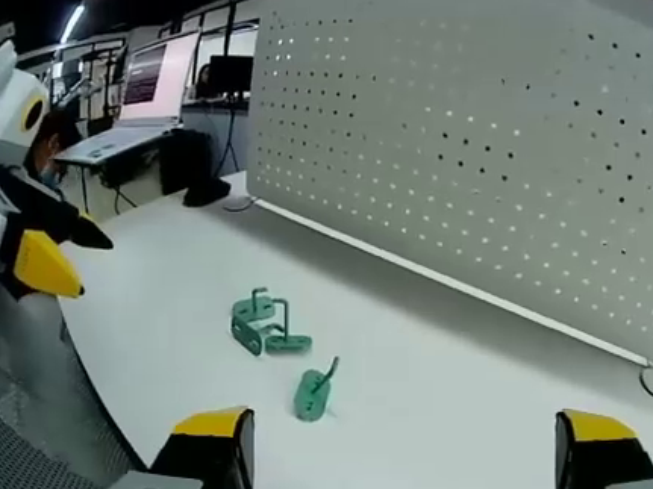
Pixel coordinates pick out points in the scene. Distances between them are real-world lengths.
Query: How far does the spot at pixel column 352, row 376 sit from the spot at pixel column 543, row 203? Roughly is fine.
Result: Approximately 26 cm.
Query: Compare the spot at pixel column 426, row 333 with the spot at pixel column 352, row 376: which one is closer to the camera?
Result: Looks like the spot at pixel column 352, row 376.
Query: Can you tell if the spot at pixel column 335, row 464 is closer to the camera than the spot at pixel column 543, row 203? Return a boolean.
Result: True
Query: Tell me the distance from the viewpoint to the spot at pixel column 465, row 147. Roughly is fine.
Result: Close to 31 cm.
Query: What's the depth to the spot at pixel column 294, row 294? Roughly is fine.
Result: 36 cm or so.
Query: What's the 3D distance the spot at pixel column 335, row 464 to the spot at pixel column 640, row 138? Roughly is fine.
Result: Estimated: 39 cm.
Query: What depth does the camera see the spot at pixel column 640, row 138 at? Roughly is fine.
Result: Maybe 18 cm.
